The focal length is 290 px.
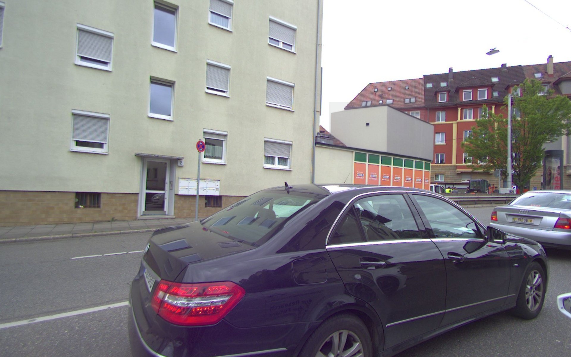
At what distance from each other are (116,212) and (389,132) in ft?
154

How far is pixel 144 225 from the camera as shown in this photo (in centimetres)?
956

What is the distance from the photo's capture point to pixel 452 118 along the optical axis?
46933 mm

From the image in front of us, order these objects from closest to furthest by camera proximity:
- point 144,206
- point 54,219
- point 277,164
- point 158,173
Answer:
1. point 54,219
2. point 144,206
3. point 277,164
4. point 158,173

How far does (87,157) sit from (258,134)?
6.89 m

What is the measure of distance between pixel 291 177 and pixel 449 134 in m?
41.6

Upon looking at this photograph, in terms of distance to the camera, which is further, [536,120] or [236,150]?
[536,120]

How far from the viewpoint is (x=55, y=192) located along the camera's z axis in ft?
32.3

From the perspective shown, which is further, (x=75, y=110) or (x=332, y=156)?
(x=332, y=156)

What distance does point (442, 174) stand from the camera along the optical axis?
47.3 meters

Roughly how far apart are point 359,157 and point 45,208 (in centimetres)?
1496

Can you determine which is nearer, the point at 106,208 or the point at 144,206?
the point at 106,208

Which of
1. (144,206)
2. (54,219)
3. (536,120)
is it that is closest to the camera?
(54,219)

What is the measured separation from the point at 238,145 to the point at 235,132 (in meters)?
0.56

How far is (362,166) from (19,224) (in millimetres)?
15678

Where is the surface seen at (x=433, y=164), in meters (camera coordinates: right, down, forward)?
(23.67, -2.47, 47.66)

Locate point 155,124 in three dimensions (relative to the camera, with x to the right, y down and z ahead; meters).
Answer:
(-5.18, -2.13, 11.49)

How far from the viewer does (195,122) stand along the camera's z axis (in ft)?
40.5

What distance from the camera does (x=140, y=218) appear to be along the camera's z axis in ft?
36.1

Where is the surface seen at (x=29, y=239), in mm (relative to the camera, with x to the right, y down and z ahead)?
(-6630, 1460, 7514)

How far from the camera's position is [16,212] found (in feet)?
30.6

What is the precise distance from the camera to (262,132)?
46.2 ft

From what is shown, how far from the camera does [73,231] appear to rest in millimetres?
8451
